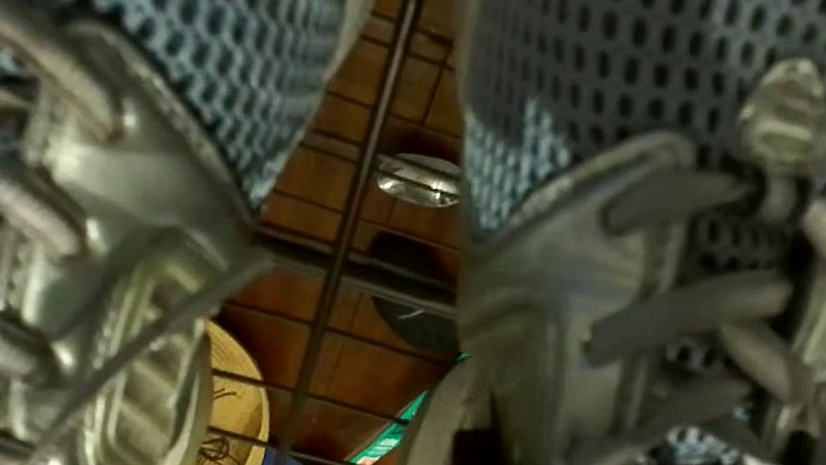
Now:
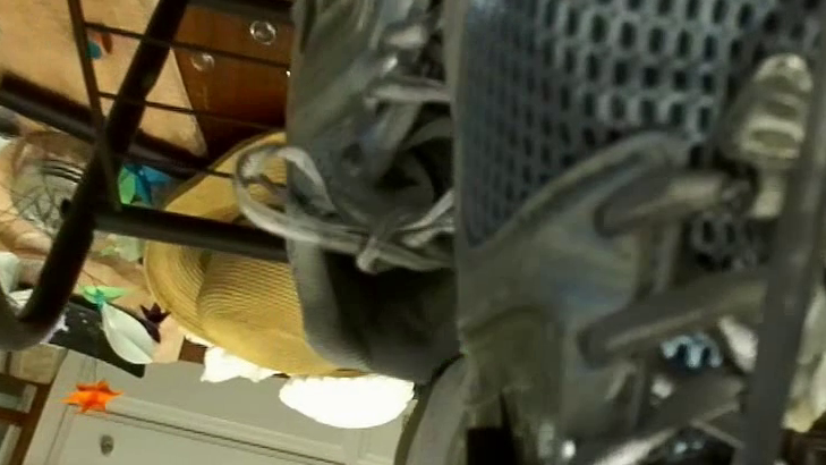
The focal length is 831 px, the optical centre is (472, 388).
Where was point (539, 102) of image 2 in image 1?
moved
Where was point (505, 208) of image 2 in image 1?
moved
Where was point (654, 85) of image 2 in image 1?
moved
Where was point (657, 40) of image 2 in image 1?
moved
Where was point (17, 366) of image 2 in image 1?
out of view
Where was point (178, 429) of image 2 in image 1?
out of view
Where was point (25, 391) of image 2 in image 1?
out of view
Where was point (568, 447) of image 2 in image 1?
moved
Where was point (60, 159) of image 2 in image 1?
out of view
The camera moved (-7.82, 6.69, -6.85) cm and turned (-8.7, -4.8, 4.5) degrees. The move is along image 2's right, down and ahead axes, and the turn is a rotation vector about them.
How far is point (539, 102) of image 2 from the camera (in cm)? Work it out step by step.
In image 1: it moved, so can't triangulate
Estimated depth ≈ 12.3 cm
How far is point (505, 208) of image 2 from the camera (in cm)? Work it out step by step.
In image 1: it moved, so can't triangulate
Estimated depth ≈ 13.3 cm
